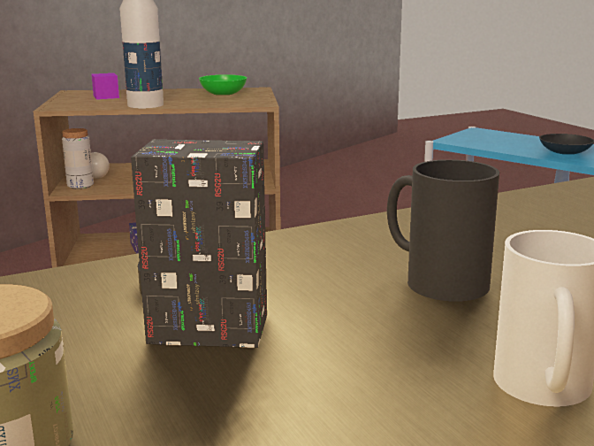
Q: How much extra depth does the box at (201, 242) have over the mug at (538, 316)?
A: 3.0 inches
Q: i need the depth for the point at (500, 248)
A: 32.0 inches
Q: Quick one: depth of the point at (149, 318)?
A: 23.7 inches
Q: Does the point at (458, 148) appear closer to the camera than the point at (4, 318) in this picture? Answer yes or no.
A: no
